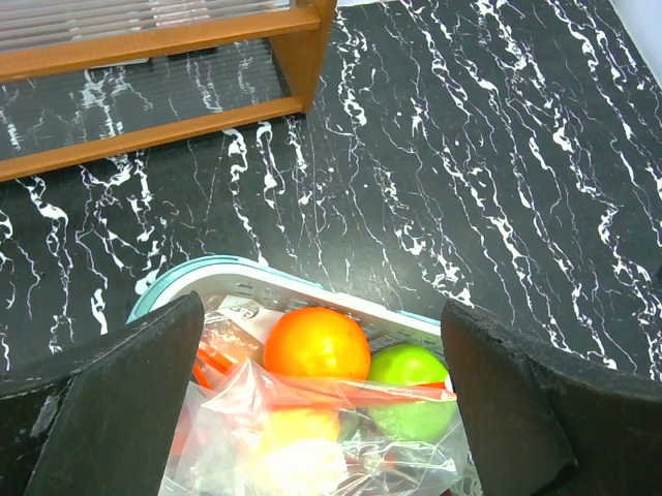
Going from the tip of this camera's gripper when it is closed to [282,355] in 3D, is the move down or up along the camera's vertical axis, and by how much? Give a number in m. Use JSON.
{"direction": "down", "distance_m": 0.054}

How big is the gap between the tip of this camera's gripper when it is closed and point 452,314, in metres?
0.047

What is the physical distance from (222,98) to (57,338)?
339 millimetres

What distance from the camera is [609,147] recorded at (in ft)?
2.006

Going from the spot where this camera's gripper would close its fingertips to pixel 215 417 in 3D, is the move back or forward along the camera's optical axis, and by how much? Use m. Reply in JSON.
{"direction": "forward", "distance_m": 0.114}

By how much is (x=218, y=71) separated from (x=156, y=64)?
78 millimetres

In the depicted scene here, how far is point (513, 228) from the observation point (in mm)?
541

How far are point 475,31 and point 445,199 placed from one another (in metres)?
0.306

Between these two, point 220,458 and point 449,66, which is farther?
point 449,66

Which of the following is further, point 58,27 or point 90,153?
point 90,153

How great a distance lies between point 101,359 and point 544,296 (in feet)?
1.796

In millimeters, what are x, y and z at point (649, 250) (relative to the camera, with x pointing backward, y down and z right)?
(-569, -1, 463)

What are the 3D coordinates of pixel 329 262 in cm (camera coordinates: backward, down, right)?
(-48.4, 1.4, 0.7)

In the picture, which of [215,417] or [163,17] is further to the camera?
[163,17]

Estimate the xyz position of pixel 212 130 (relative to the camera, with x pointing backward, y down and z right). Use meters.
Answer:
(-0.488, -0.145, -0.134)

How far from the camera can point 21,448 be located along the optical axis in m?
0.062

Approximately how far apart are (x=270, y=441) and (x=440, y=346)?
0.480ft

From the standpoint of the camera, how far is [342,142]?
1.752ft

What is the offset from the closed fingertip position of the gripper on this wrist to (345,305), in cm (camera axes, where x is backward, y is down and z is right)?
(-15.0, 2.1, 1.8)

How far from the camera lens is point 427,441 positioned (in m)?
0.289

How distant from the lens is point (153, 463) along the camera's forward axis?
0.359 feet

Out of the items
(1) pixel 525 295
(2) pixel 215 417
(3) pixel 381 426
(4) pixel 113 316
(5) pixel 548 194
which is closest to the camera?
(2) pixel 215 417

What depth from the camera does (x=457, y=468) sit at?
275mm

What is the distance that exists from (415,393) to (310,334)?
0.276ft

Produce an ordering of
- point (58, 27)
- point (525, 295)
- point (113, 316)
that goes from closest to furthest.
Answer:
point (58, 27) → point (113, 316) → point (525, 295)

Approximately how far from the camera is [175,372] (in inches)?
4.93

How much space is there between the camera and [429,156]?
55.1 cm
